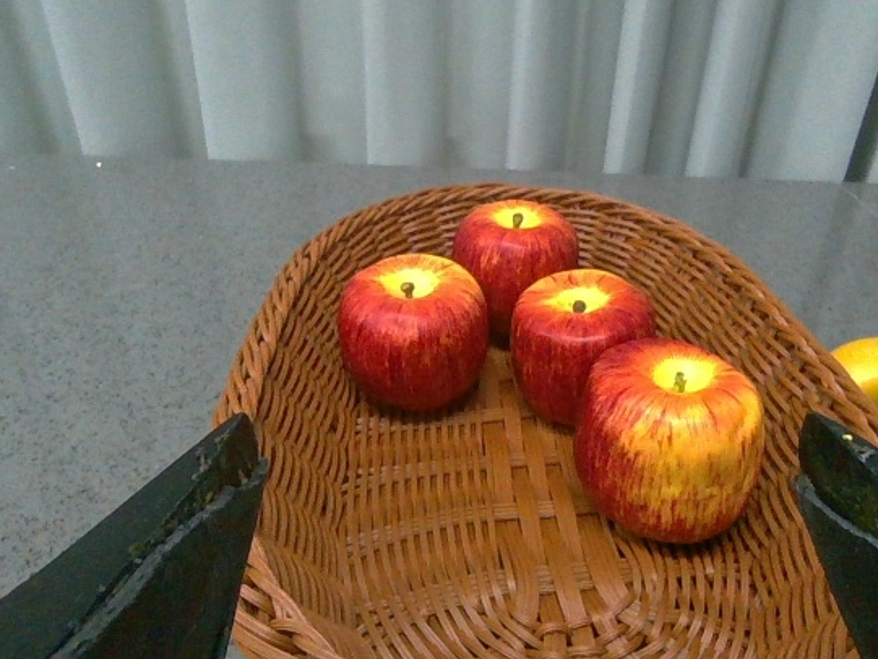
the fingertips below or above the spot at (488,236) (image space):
below
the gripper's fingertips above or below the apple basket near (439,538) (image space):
above
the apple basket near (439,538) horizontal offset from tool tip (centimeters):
left by 1.6
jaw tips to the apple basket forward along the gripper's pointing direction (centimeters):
8.8
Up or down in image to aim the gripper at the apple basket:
down
